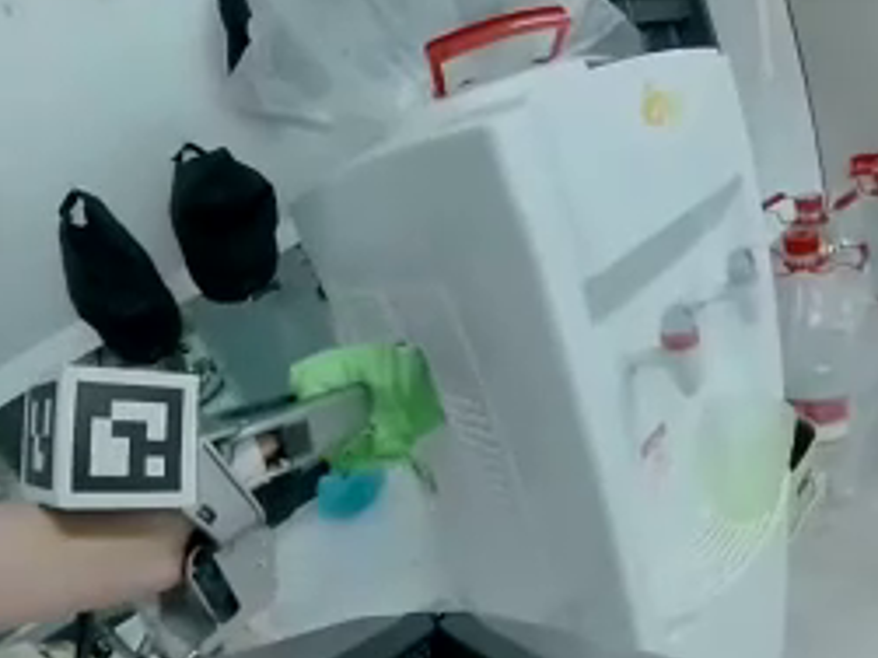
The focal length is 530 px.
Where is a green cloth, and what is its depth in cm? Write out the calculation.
Location: (386, 400)
Endpoints: (348, 345), (388, 465)
Size in the image = sqrt((388 - 348)^2 + (465 - 345)^2) = 126 px
True size: about 8.7 cm
Distance from the camera = focal length * true size / size in the image = 530 * 8.7 / 126 = 36.6 cm
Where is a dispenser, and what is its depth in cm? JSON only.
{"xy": [585, 337], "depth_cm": 27.7}
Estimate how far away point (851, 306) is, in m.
0.739
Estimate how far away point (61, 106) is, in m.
0.634
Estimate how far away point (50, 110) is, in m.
0.626
